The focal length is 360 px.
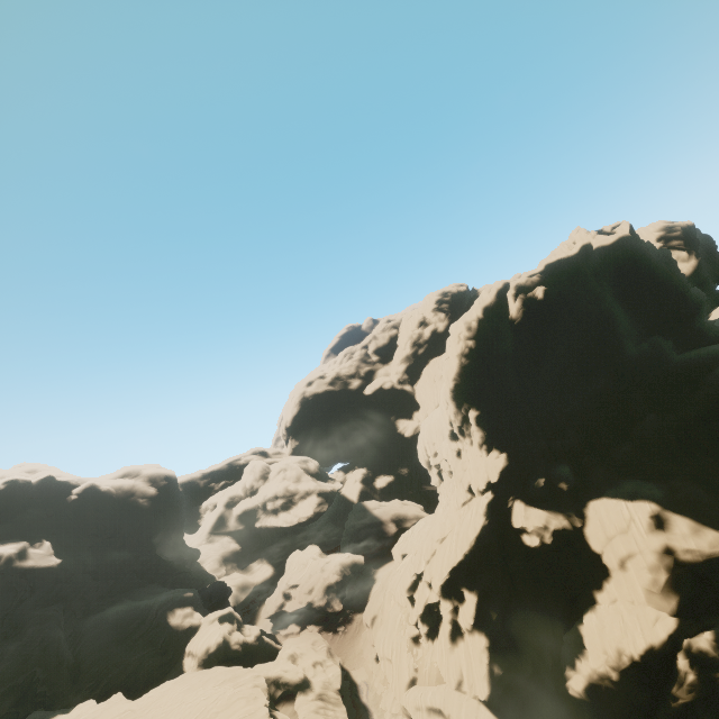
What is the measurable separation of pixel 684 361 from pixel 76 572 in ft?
275

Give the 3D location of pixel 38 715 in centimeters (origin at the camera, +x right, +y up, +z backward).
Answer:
(-3170, -3514, -3553)

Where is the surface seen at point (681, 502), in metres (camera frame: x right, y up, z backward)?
(27.43, -12.21, -30.64)

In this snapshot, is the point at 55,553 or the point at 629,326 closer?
the point at 629,326

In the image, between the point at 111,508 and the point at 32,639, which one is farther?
the point at 111,508

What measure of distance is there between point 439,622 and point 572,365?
32.3 metres

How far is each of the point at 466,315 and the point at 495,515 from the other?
75.4 ft

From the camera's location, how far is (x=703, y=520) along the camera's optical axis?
95.0ft

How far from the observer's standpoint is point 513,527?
3641 cm

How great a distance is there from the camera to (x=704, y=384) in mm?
37156

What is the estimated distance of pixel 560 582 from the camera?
3362 centimetres

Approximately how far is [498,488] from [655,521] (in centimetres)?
1348

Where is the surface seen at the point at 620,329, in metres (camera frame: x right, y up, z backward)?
(29.72, 3.39, -40.91)

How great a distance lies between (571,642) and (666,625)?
7.31 metres

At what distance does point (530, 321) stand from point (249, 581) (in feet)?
257

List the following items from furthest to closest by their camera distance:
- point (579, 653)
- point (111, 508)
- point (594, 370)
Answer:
point (111, 508) → point (594, 370) → point (579, 653)

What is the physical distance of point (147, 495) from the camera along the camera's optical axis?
228 feet

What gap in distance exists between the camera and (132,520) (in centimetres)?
6475

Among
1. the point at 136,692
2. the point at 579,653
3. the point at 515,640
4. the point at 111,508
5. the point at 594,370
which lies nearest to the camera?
the point at 579,653

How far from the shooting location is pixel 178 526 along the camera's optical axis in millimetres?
71750

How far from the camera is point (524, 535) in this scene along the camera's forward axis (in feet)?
116

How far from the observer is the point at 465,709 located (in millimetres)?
32688

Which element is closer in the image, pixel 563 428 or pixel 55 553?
pixel 563 428
